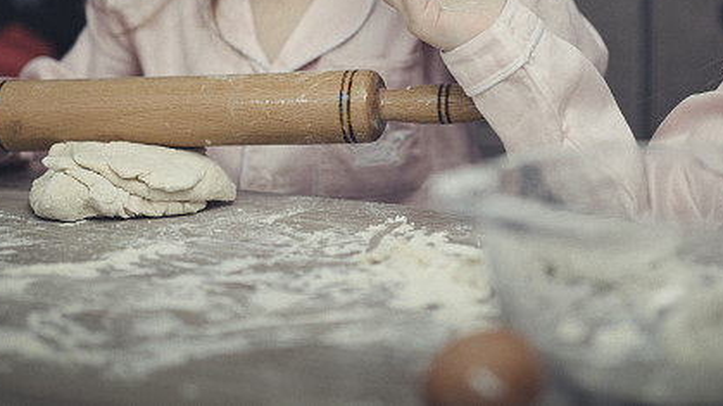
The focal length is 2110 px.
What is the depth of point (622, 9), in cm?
185.4
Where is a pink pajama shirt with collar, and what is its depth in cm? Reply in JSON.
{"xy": [314, 44], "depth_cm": 152.0}
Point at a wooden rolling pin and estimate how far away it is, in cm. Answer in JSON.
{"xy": [190, 113], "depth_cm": 125.7}
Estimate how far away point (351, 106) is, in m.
1.232
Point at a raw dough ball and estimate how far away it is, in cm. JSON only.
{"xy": [126, 182], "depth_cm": 121.4}
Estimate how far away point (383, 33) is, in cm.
153.0
